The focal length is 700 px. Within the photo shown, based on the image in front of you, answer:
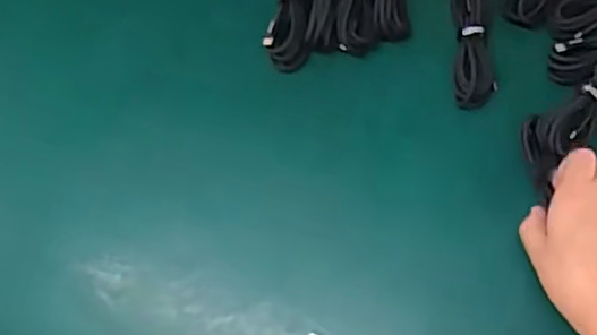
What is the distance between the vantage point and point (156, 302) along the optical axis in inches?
22.40

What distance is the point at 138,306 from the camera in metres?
0.571

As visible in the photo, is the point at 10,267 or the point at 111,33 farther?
the point at 111,33

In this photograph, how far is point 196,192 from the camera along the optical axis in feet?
1.989

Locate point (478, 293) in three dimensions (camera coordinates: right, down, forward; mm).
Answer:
(139, 97, 522)

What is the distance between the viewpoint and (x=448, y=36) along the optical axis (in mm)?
587

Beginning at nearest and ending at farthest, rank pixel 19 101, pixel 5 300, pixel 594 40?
pixel 594 40, pixel 5 300, pixel 19 101

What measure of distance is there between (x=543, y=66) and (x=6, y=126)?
459 mm

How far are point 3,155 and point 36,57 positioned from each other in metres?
0.097

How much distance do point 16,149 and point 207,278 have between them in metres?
0.209

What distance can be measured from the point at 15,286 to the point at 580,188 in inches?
17.36

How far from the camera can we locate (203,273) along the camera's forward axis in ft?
1.880

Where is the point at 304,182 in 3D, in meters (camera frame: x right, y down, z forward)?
(0.007, 0.013, 0.582)

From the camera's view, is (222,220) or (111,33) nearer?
(222,220)

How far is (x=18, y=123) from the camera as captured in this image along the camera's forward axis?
664 millimetres

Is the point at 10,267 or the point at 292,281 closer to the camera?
the point at 292,281

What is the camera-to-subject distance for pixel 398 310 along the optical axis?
53.1cm

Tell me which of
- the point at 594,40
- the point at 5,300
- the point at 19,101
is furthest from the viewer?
the point at 19,101

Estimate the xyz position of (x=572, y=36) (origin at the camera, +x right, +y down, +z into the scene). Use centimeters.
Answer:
(22.0, -10.7, 53.9)

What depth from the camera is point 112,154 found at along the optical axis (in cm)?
64.0

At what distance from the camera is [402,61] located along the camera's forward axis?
0.589m

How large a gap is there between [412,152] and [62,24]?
1.136 feet

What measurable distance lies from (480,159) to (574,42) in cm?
12.1
